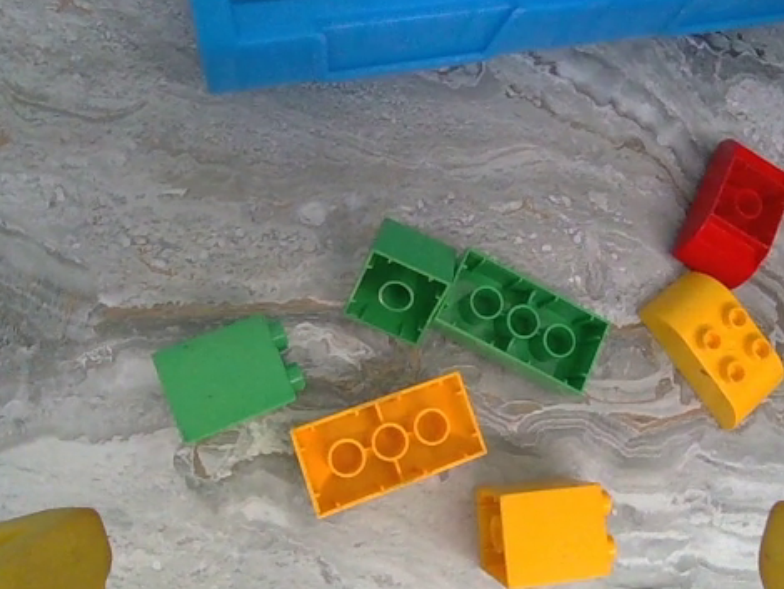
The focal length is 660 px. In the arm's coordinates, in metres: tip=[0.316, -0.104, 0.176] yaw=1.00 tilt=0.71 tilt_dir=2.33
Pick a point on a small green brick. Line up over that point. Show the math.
Small green brick: at (402, 281)
Spot straight below the gripper: (348, 489)
Gap right in the picture ≈ 0.017 m
Gap up in the picture ≈ 0.074 m
Picture right, in the arm's axes = (cos(yaw), sin(yaw)) = (cos(1.00), sin(1.00)) = (0.540, 0.841)
Picture up, in the arm's axes = (-sin(yaw), cos(yaw)) = (-0.841, 0.540)
Move = gap right × picture right + gap up × picture up = 0.017 × (0.540, 0.841) + 0.074 × (-0.841, 0.540) = (-0.053, 0.054) m
Goal = tip + move = (0.316, -0.104) + (-0.053, 0.054) = (0.263, -0.050) m
Distance to move = √((-0.053)² + 0.054²) = 0.076 m
Lined up before the move (within 0.02 m)? 0.076 ≥ 0.02, so no
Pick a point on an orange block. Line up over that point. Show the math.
Orange block: at (547, 534)
Spot straight below the gripper: (348, 489)
Gap right in the picture ≈ 0.068 m
Gap up in the picture ≈ -0.015 m
Picture right, in the arm's axes = (cos(yaw), sin(yaw)) = (cos(1.00), sin(1.00)) = (0.540, 0.841)
Picture up, in the arm's axes = (-sin(yaw), cos(yaw)) = (-0.841, 0.540)
Move = gap right × picture right + gap up × picture up = 0.068 × (0.540, 0.841) + (-0.015) × (-0.841, 0.540) = (0.049, 0.049) m
Goal = tip + move = (0.316, -0.104) + (0.049, 0.049) = (0.365, -0.055) m
Distance to move = √(0.049² + 0.049²) = 0.069 m
Lined up before the move (within 0.02 m)? 0.069 ≥ 0.02, so no
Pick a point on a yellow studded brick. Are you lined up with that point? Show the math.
Yellow studded brick: at (714, 344)
Spot straight below the gripper: (348, 489)
Gap right in the picture ≈ 0.147 m
Gap up in the picture ≈ 0.056 m
Picture right, in the arm's axes = (cos(yaw), sin(yaw)) = (cos(1.00), sin(1.00)) = (0.540, 0.841)
Picture up, in the arm's axes = (-sin(yaw), cos(yaw)) = (-0.841, 0.540)
Move = gap right × picture right + gap up × picture up = 0.147 × (0.540, 0.841) + 0.056 × (-0.841, 0.540) = (0.032, 0.154) m
Goal = tip + move = (0.316, -0.104) + (0.032, 0.154) = (0.348, 0.050) m
Distance to move = √(0.032² + 0.154²) = 0.157 m
Lined up (within 0.02 m)? 0.157 ≥ 0.02, so no
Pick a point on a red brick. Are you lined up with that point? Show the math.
Red brick: at (734, 212)
Spot straight below the gripper: (348, 489)
Gap right in the picture ≈ 0.162 m
Gap up in the picture ≈ 0.114 m
Picture right, in the arm's axes = (cos(yaw), sin(yaw)) = (cos(1.00), sin(1.00)) = (0.540, 0.841)
Picture up, in the arm's axes = (-sin(yaw), cos(yaw)) = (-0.841, 0.540)
Move = gap right × picture right + gap up × picture up = 0.162 × (0.540, 0.841) + 0.114 × (-0.841, 0.540) = (-0.008, 0.198) m
Goal = tip + move = (0.316, -0.104) + (-0.008, 0.198) = (0.308, 0.094) m
Distance to move = √((-0.008)² + 0.198²) = 0.198 m
Lined up (within 0.02 m)? 0.198 ≥ 0.02, so no
